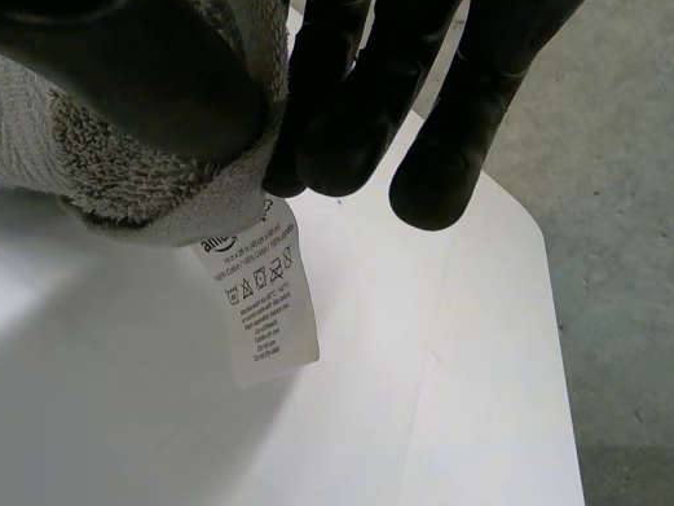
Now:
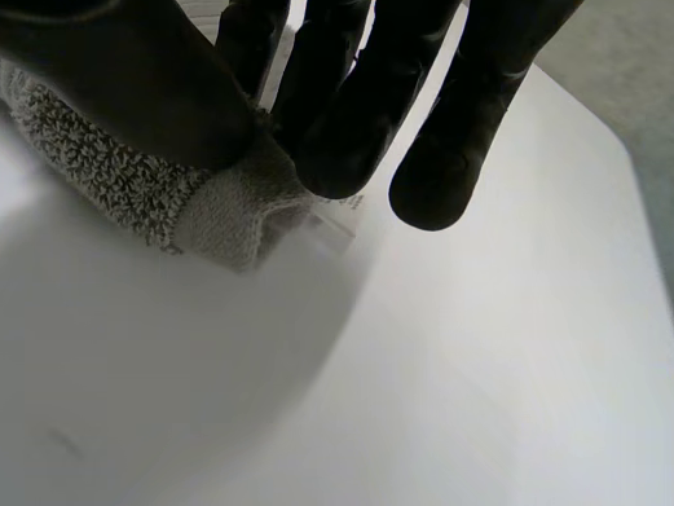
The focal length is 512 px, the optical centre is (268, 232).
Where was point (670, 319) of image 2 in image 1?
[567, 416]
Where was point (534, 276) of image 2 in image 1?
[423, 395]
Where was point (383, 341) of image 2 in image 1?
[239, 504]
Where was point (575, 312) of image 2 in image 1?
[463, 429]
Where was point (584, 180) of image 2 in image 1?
[492, 273]
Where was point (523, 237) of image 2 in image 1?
[416, 352]
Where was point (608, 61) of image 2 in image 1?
[522, 148]
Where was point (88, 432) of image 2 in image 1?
out of view
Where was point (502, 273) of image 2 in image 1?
[387, 398]
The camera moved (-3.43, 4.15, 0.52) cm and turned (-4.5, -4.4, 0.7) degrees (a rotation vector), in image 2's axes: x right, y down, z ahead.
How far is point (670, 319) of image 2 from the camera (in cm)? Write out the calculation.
Same point in image 1: (567, 416)
Lens distortion: small
Without the rotation = (567, 416) rotated by (4.5, 4.4, -0.7) degrees = (616, 376)
Disparity in y = 376 - 319 = 57 px
Pixels from centre = 376 - 232 = 144 px
Depth = (focal length * move down - pixels from centre * move ahead) / disparity = (512 * 4.15 - 144 * 0.52) / 57 = (2124.8 - 74.88) / 57 = 2049.92 / 57 = 36.0 cm
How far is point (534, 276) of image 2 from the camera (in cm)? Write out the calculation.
Same point in image 1: (423, 395)
Lens distortion: small
Without the rotation = (423, 395) rotated by (4.5, 4.4, -0.7) degrees = (465, 353)
Disparity in y = 353 - 276 = 77 px
Pixels from centre = 353 - 232 = 121 px
Depth = (focal length * move down - pixels from centre * move ahead) / disparity = (512 * 4.15 - 121 * 0.52) / 77 = (2124.8 - 62.92) / 77 = 2061.88 / 77 = 26.8 cm
